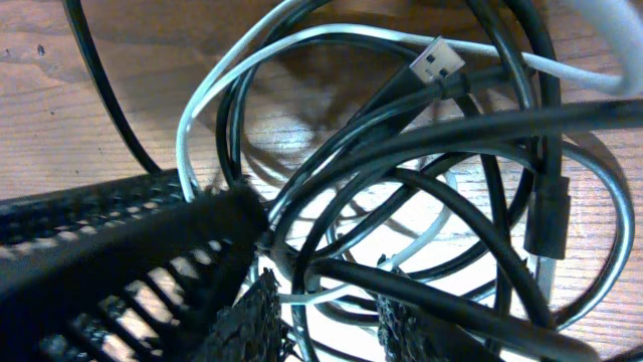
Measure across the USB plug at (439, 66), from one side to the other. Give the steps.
Physical size: about 1.1 cm
Edges: (424, 51), (449, 76)
Apparent size = sqrt((449 - 424)^2 + (76 - 51)^2) = 35 px
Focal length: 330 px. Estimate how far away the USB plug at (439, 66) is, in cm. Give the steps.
Depth = focal length * physical size / apparent size = 330 * 1.1 / 35 = 10.4 cm
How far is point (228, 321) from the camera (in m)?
0.069
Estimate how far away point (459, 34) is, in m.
0.106
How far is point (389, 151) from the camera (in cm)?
8.9
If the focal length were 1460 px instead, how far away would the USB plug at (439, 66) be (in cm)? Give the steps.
Depth = focal length * physical size / apparent size = 1460 * 1.1 / 35 = 45.9 cm
